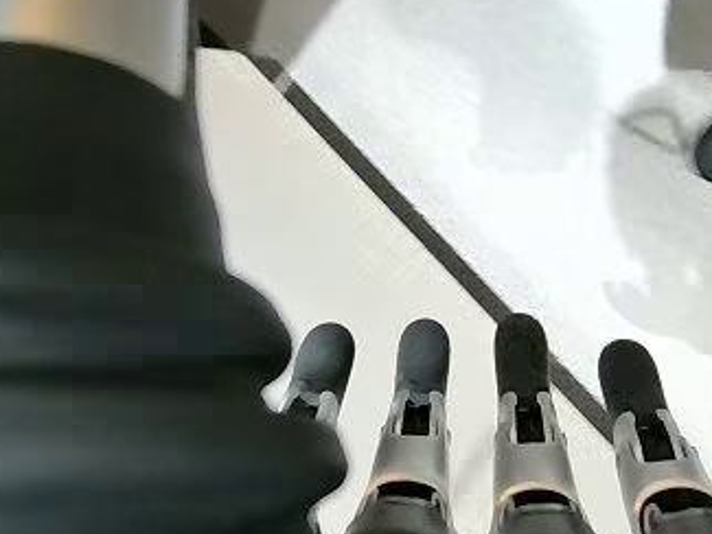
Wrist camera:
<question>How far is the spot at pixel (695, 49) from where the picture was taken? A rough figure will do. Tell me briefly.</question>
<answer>Looking through the camera, the spot at pixel (695, 49) is about 53 cm away.</answer>
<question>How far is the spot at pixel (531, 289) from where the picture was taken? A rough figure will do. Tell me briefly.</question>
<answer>Looking through the camera, the spot at pixel (531, 289) is about 63 cm away.</answer>
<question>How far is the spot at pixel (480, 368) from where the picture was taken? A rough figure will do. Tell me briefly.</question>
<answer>Looking through the camera, the spot at pixel (480, 368) is about 52 cm away.</answer>
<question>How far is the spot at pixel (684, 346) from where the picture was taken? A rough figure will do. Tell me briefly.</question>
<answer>Looking through the camera, the spot at pixel (684, 346) is about 58 cm away.</answer>
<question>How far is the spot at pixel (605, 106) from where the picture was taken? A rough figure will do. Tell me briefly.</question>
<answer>Looking through the camera, the spot at pixel (605, 106) is about 57 cm away.</answer>
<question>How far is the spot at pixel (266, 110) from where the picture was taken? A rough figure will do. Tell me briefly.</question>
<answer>Looking through the camera, the spot at pixel (266, 110) is about 59 cm away.</answer>
